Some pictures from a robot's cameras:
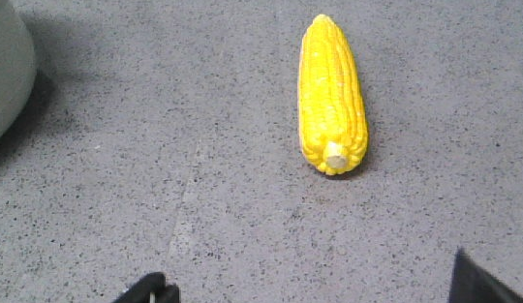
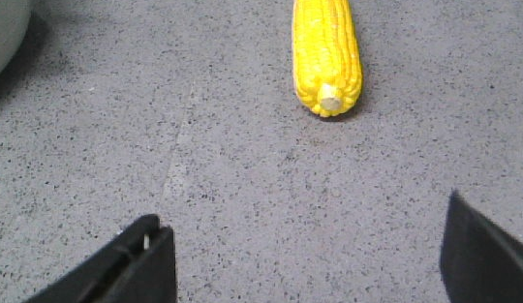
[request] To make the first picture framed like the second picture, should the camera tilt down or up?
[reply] down
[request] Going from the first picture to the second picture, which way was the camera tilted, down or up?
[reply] down
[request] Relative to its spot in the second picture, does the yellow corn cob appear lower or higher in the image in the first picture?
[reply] lower
